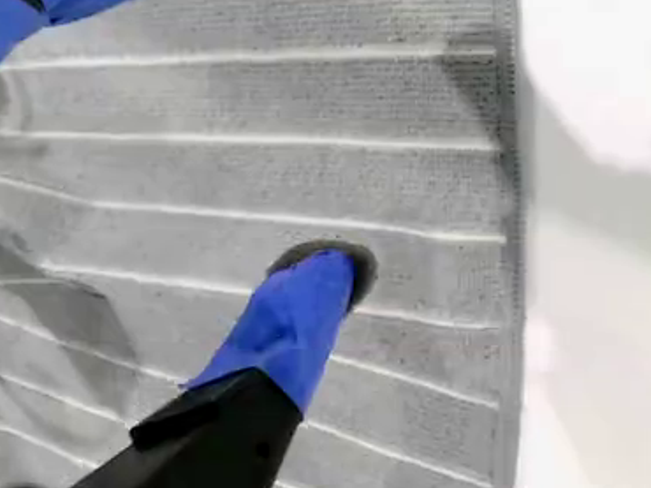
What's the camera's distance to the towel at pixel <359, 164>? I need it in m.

0.215 m.

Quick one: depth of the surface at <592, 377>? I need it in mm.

204 mm.

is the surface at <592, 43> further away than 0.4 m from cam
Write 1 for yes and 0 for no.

0

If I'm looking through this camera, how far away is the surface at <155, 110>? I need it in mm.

245 mm.

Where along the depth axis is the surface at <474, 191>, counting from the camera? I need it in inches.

7.9 in.

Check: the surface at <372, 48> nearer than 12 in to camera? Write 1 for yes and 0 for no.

1

